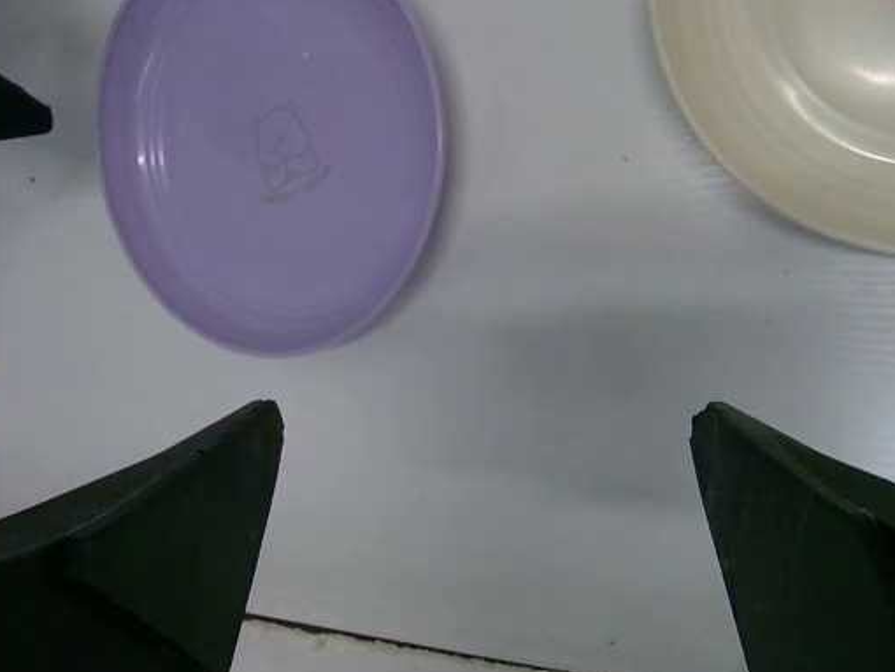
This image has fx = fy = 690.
Q: Which sideways direction should the gripper take to stay clear of the cream plate @ 853,28?
A: left
Q: Across the image, toward the purple plate @ 271,121, which way does the cream plate @ 853,28 need to go? Left or right?
A: left
Q: Would the fingertips go beyond being level with the cream plate @ 853,28 if the gripper moved 0.07 metres the way it points? Yes or no?
A: no
